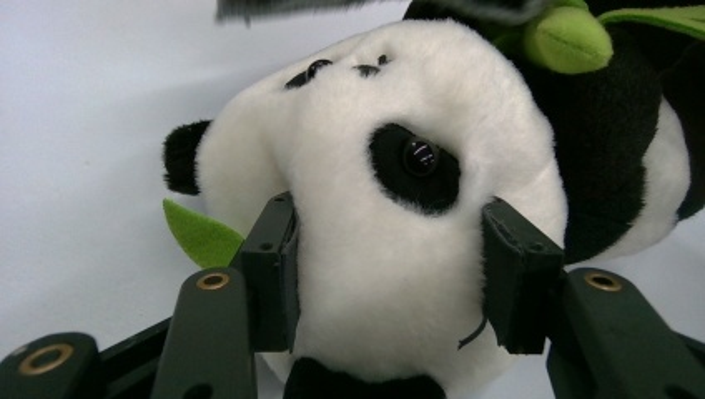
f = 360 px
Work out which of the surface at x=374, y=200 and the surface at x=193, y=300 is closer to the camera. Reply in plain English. It looks like the surface at x=193, y=300 is nearer.
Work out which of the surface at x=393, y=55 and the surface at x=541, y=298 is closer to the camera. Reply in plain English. It looks like the surface at x=541, y=298 is nearer.
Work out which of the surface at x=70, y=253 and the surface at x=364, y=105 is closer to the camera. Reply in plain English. It looks like the surface at x=364, y=105 is nearer.
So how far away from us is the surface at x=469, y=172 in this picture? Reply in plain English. Close to 8.8 centimetres.
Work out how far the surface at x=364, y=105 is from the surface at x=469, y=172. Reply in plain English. 3.0 centimetres or so.
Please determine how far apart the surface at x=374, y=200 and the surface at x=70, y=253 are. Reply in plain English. Looks like 13.2 centimetres.
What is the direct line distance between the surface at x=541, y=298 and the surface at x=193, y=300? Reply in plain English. That's roughly 6.4 centimetres.
